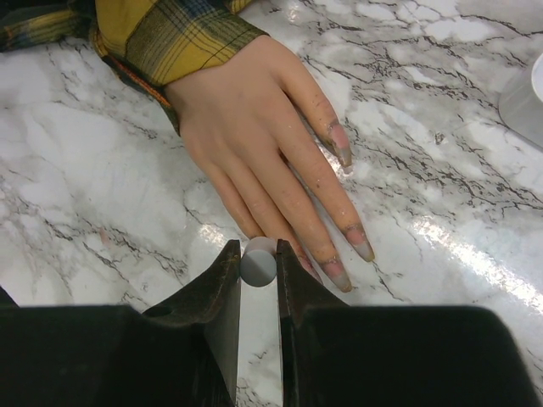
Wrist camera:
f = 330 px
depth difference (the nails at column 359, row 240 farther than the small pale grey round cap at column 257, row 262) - 5.1 centimetres
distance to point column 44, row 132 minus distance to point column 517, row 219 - 8.3 centimetres
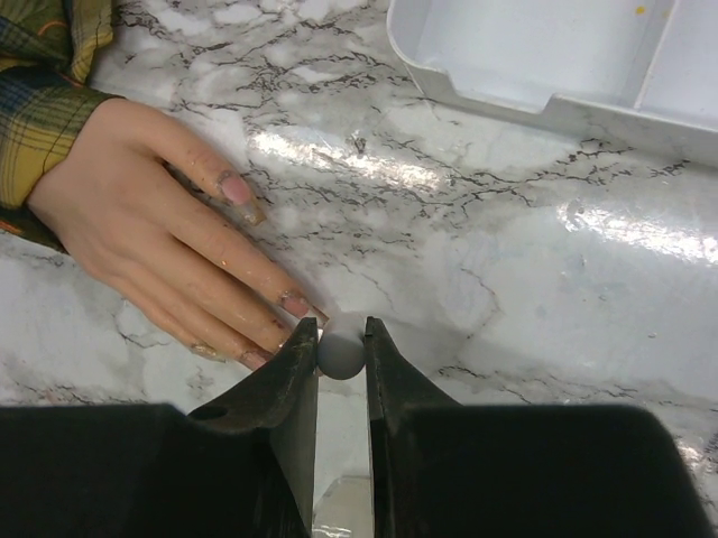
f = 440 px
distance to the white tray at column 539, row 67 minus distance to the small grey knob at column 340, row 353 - 2.4 centimetres
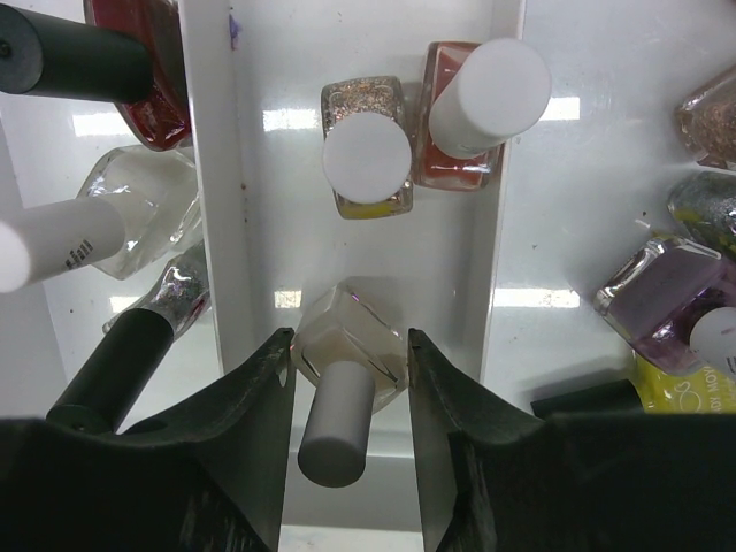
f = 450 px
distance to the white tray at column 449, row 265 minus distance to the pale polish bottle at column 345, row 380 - 4.1 centimetres
